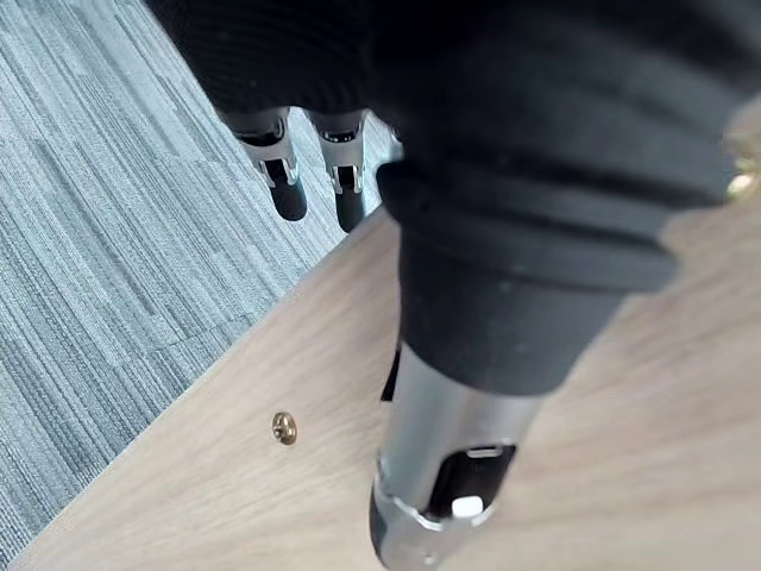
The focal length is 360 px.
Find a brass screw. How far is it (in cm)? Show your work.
Position in the image: (283, 425)
Edge pixels: (284, 412), (284, 444)
Size in pixels = 444 - 412 = 32 px
Real size ≈ 1.1 cm
Depth = focal length · real size / size in pixels = 360 · 1.1 / 32 = 12.4 cm
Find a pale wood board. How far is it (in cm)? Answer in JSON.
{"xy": [635, 475], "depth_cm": 7.1}
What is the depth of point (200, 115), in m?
1.166
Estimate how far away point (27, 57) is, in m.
0.817
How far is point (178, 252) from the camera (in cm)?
83.3
